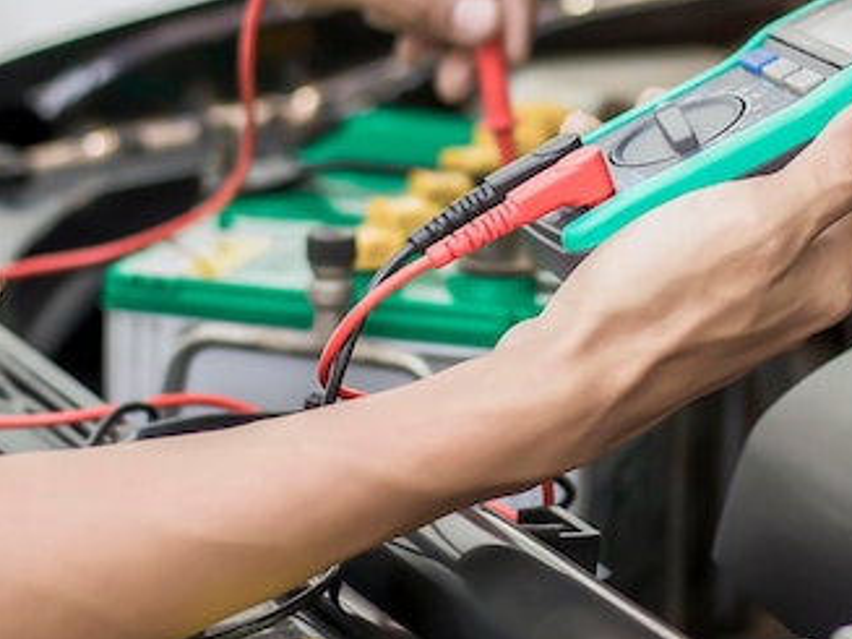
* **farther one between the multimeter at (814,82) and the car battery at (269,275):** car battery
